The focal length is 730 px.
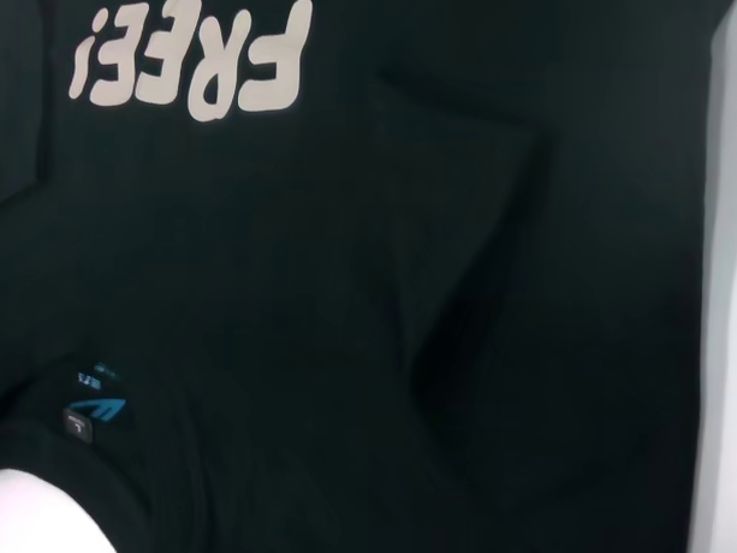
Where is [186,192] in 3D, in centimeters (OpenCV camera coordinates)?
(-8.2, -3.8, 33.4)

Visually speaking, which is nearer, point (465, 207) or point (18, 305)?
point (465, 207)

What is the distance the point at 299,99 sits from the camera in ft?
0.987

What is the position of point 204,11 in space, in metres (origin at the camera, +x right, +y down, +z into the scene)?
(-0.077, -0.126, 0.351)

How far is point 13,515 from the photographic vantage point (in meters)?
0.370

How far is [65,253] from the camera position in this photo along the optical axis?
15.08 inches

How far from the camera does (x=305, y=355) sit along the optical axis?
0.274 m

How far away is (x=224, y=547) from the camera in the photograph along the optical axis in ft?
0.921

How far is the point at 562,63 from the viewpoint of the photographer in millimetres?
231

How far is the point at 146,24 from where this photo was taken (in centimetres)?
37.9

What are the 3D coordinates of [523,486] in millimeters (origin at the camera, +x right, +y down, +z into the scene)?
(46, 62, 215)

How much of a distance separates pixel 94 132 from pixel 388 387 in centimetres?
23.5

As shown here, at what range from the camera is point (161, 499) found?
1.001 ft

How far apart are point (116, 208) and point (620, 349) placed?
0.258 m

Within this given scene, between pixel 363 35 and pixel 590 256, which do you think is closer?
pixel 590 256

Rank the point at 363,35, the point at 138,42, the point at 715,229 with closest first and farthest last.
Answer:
the point at 715,229 < the point at 363,35 < the point at 138,42

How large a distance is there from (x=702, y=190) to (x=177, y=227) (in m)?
0.223

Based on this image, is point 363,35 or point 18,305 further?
point 18,305

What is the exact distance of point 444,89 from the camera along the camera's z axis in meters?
0.257

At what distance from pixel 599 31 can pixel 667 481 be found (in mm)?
134

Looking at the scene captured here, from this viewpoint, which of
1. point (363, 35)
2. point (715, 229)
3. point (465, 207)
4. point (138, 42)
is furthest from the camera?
point (138, 42)

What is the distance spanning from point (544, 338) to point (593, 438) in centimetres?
3.2
